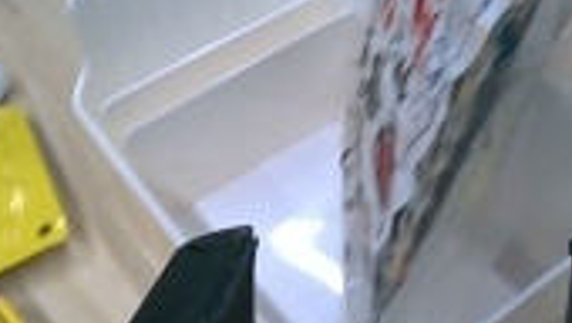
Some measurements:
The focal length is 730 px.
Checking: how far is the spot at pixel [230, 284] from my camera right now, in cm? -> 8.3 cm.
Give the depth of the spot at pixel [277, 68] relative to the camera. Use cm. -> 34.6 cm.
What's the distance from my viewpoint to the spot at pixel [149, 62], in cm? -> 37.4 cm.
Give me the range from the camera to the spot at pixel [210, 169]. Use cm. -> 35.9 cm.
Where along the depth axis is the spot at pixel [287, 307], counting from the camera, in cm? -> 32.3 cm.
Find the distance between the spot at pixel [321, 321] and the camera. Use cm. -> 31.5 cm.
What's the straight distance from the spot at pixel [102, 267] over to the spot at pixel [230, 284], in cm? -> 28.2 cm.
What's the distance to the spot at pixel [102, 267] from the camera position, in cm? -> 35.1 cm.
